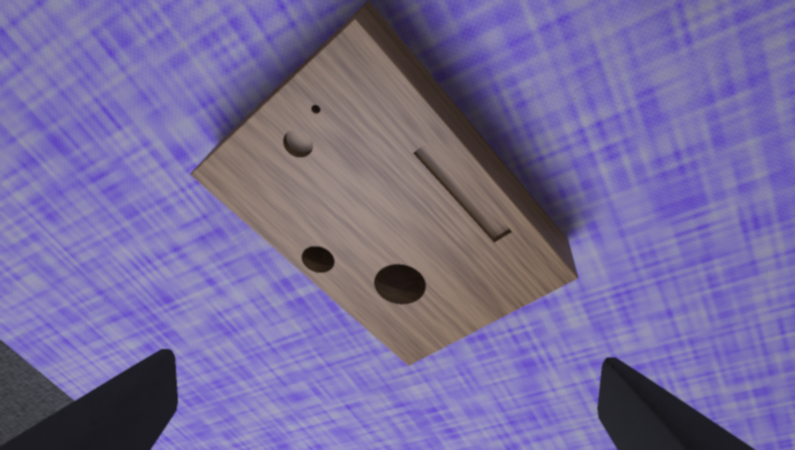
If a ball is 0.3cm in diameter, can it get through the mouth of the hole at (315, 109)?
Yep.
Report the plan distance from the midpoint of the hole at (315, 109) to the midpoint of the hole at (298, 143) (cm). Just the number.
1.9
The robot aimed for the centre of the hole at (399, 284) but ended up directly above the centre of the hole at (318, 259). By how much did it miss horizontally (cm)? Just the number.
4.5
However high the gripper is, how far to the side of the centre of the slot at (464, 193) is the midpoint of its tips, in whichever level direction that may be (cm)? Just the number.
2.4
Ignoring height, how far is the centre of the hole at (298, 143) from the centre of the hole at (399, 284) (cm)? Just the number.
9.1
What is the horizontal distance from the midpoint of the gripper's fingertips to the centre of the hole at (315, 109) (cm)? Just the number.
5.3
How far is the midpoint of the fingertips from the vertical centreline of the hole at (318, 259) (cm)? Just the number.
8.0
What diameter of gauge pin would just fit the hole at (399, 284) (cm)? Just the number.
2.8
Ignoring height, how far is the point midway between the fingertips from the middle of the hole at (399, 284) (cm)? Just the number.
7.3
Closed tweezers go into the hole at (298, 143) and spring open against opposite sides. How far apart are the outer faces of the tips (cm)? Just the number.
1.4
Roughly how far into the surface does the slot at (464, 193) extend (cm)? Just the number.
0.4
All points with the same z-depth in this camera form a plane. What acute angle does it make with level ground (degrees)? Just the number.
34
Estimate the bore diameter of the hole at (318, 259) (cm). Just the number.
1.8
